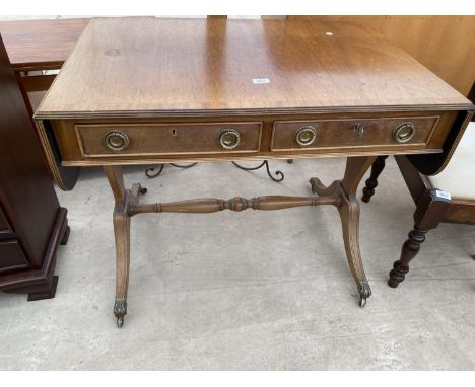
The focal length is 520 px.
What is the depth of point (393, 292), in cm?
145.4
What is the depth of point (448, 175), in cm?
126.5
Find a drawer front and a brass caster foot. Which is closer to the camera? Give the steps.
Drawer front: at (168, 139), depth ~ 101.3 cm
Brass caster foot: at (120, 311), depth ~ 130.6 cm
Compare the depths: 101.3 < 130.6
Closer to the camera: drawer front
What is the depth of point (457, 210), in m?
1.242
